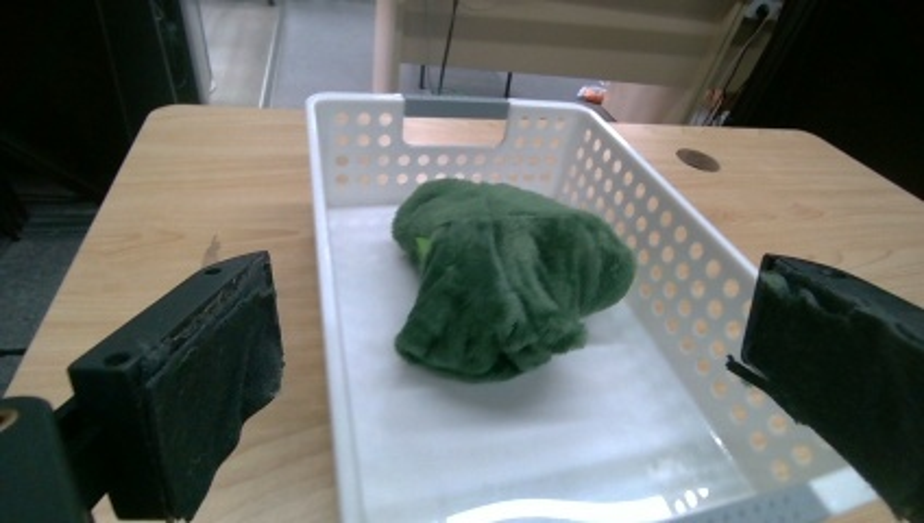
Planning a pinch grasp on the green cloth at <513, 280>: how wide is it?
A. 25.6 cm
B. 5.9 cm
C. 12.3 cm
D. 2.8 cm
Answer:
C. 12.3 cm
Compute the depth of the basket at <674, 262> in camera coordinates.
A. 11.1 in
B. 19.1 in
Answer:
A. 11.1 in
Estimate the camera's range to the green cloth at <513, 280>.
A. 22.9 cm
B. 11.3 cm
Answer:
A. 22.9 cm
